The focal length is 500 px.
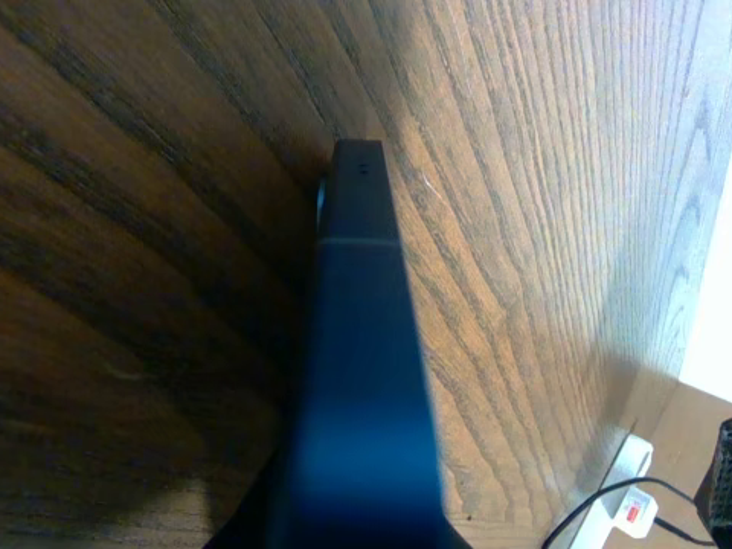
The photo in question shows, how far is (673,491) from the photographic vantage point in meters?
0.817

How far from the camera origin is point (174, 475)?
82mm

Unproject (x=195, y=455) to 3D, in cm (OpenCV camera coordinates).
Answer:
(-3.0, 3.1, 8.4)

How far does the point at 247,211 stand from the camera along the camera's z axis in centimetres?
7.5

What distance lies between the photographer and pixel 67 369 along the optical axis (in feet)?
0.203

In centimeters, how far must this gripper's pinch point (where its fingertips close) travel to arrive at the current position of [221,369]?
2.9

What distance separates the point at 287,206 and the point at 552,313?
0.162m

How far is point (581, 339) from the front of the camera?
0.265 meters

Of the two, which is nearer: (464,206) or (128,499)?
(128,499)

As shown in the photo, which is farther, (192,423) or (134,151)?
(192,423)

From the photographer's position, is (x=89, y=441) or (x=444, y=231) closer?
(x=89, y=441)

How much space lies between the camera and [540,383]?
23.7 cm

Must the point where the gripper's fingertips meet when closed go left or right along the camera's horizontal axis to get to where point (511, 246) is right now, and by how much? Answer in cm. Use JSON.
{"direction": "right", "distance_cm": 5.0}

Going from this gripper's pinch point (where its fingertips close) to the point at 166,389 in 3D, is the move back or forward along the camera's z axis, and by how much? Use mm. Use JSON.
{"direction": "back", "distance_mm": 20}

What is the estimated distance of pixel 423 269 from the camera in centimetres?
12.0

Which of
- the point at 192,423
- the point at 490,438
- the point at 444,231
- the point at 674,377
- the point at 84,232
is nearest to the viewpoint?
the point at 84,232

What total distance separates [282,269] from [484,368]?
0.110m

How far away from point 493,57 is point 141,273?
88 mm

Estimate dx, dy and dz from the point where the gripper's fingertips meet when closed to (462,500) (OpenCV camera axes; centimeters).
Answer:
(4.6, 6.3, 11.7)

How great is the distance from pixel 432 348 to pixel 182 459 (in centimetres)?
7.5

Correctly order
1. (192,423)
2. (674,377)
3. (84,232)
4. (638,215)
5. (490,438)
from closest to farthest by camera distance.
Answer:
(84,232), (192,423), (490,438), (638,215), (674,377)

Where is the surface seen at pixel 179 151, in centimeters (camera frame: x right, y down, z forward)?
(-2.4, -1.6, 6.3)

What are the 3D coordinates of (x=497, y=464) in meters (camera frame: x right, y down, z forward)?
(0.061, 0.088, 0.232)

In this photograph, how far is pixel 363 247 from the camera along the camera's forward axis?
0.204ft

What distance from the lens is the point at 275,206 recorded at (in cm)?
7.8
